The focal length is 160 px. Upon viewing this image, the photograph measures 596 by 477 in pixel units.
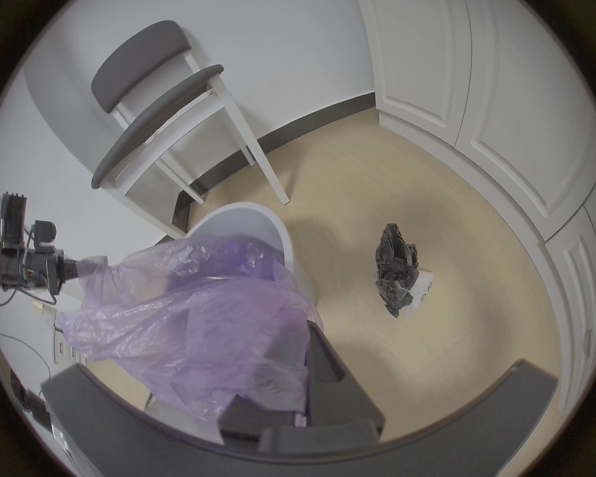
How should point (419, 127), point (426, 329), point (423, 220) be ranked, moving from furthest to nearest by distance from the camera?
point (419, 127)
point (423, 220)
point (426, 329)

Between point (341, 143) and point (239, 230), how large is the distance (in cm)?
61.9

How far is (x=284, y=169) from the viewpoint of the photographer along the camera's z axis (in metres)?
0.654

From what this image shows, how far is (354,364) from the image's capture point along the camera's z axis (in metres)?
0.273

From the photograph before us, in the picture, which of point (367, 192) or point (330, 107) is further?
point (330, 107)

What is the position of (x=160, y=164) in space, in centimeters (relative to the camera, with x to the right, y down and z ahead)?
(-56.9, -31.2, 50.3)

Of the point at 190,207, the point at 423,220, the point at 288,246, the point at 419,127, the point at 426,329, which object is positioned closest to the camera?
the point at 288,246

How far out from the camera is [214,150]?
65.5cm

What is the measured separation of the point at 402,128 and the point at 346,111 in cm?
35.8

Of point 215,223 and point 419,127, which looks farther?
point 419,127

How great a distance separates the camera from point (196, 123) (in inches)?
10.12

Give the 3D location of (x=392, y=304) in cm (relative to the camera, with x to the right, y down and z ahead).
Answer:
(16.5, 11.4, 24.3)

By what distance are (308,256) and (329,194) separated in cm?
22.2

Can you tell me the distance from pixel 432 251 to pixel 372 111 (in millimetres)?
865

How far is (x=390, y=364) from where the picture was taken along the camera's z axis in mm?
250

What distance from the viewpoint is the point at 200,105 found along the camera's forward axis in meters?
0.237

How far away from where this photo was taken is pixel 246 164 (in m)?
0.769

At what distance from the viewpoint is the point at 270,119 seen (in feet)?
2.121

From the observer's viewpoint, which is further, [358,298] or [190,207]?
[190,207]

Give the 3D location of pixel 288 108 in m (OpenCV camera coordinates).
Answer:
(-0.041, -0.618, 0.631)

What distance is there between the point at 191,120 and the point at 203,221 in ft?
0.733

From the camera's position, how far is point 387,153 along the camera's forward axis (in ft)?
1.714

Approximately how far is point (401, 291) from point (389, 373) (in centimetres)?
19.0
